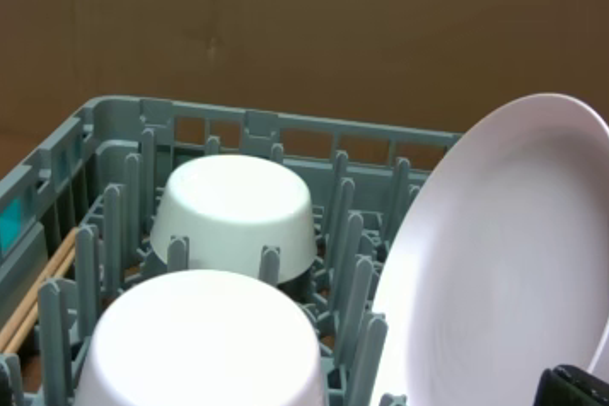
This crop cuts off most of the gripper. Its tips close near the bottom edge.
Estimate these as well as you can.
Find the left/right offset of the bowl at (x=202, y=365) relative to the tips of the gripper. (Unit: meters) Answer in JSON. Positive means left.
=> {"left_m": 0.030}
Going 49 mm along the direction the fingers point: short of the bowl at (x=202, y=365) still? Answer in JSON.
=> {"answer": true}
